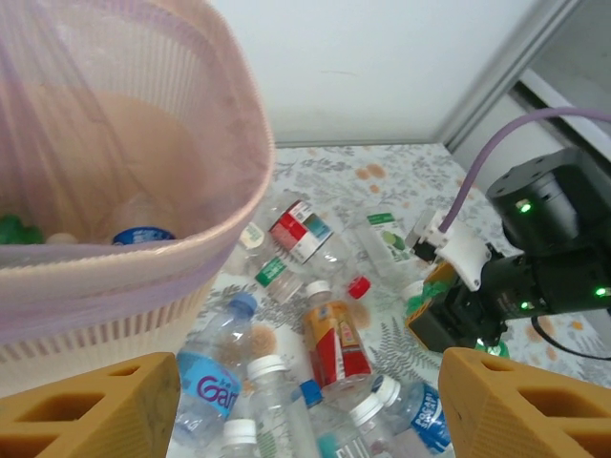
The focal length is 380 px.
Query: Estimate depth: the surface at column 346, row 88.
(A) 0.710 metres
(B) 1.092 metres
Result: (A)
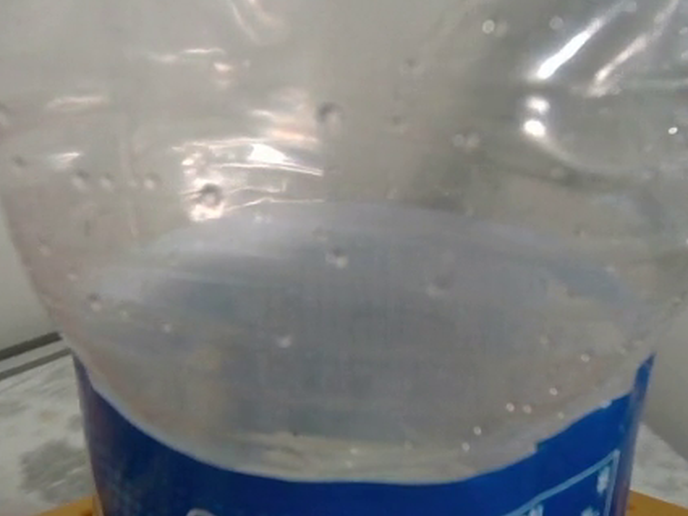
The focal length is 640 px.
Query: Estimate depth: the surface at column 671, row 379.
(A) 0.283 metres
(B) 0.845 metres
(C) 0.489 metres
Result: (B)
